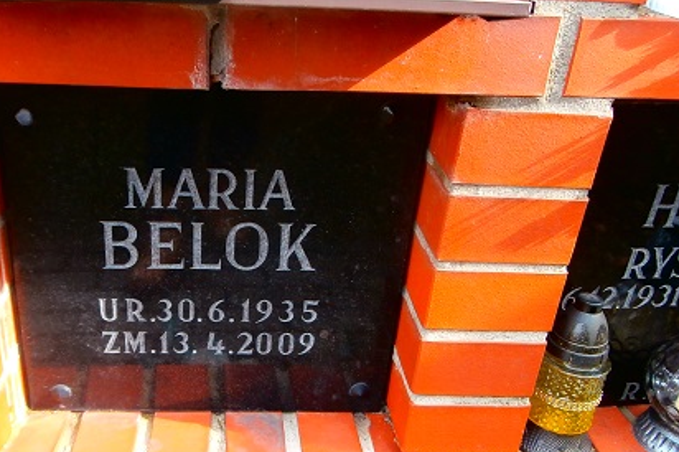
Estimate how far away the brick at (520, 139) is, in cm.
71.0
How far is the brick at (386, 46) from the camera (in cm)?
64.2
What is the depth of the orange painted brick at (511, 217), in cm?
72.1
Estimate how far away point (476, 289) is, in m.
0.73
